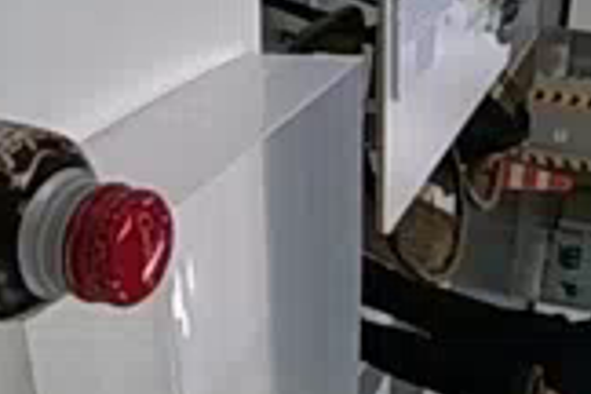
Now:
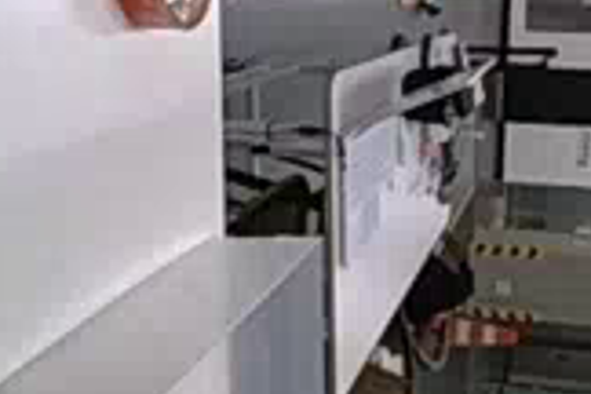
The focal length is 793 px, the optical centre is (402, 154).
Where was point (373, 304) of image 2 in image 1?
[425, 141]
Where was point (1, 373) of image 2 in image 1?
hidden
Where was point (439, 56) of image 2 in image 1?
out of view
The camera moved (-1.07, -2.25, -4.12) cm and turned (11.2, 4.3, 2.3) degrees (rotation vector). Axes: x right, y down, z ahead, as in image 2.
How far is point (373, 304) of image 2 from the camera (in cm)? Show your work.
Same point in image 1: (425, 141)
Lens distortion: small
Corrected for the turn = (425, 141) rotated by (-11.2, -4.3, -2.3) degrees = (368, 298)
Parallax in y = 298 - 304 = -6 px, too small to triangulate
Estimated depth ~ 162.0 cm
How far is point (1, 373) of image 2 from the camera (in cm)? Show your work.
Same point in image 1: hidden, so can't triangulate
Estimated depth ~ 39.9 cm
